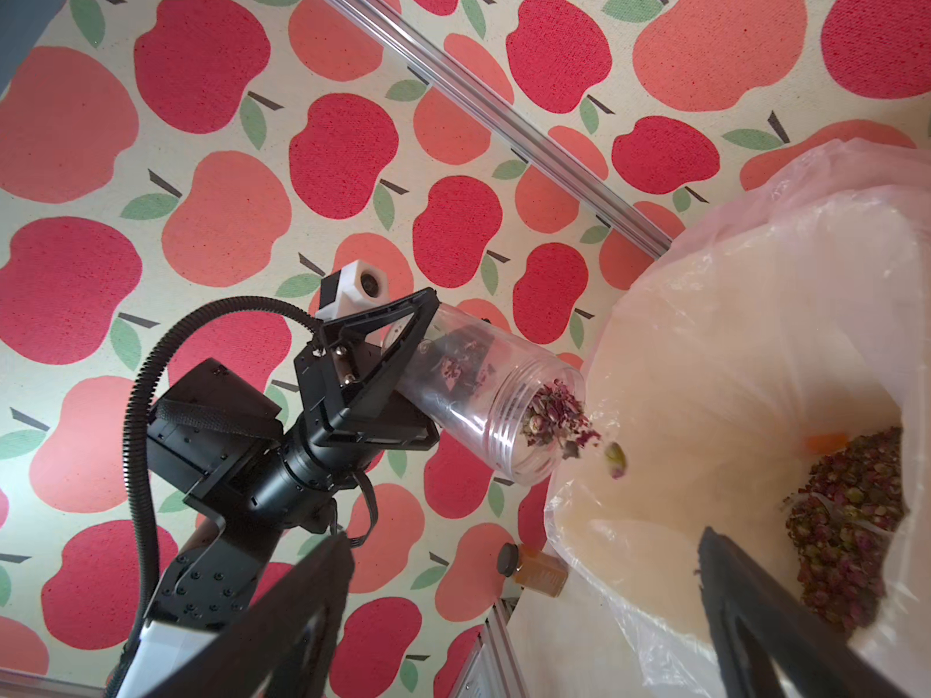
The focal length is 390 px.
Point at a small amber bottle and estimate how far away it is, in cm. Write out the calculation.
Pixel: (536, 568)
Edge pixels: (499, 554), (564, 582)
Size in the image = √((564 − 499)² + (582 − 554)²) = 71 px
Physical size ≈ 11.6 cm
Depth = focal length × physical size / size in the image = 390 × 11.6 / 71 = 63.7 cm
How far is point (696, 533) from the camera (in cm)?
29.3
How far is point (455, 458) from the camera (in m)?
0.71
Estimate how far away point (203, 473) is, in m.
0.23
